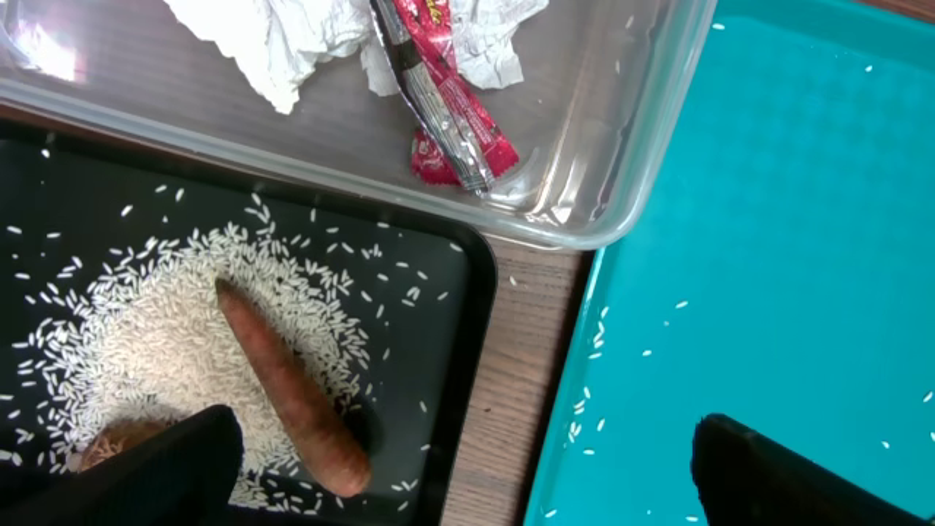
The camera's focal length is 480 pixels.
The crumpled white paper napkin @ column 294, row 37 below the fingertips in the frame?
No.

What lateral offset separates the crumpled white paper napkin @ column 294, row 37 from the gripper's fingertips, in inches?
Left 2.8 inches.

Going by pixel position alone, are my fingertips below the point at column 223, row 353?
Yes.

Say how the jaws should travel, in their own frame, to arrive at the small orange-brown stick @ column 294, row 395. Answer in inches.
Left 3.3 inches, down 3.4 inches, forward 4.2 inches.

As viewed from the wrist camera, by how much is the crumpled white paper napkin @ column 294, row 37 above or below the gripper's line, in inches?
Up 2.8 inches.

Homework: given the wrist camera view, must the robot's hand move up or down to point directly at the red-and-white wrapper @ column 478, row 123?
Up.

